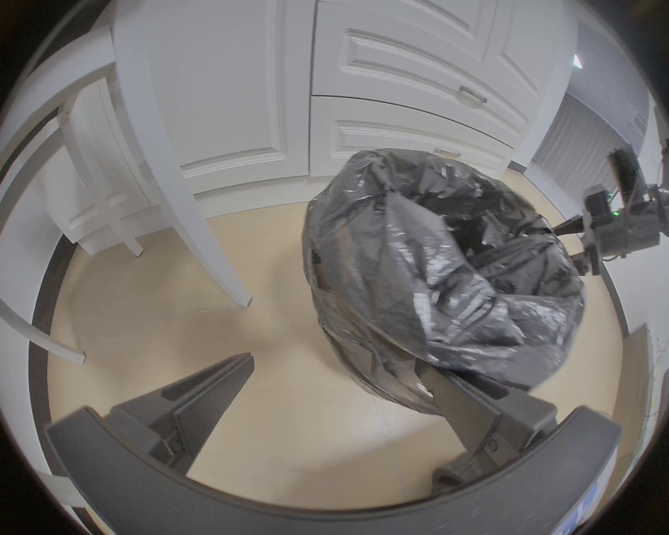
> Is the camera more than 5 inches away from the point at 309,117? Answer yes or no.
Yes.
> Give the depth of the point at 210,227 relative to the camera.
Approximately 15.6 inches.
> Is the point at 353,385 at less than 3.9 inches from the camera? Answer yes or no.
No.
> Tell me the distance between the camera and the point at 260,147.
Approximately 12.2 inches.
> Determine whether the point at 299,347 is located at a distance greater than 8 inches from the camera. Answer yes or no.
Yes.
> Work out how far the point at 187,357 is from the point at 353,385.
Approximately 11.1 inches.
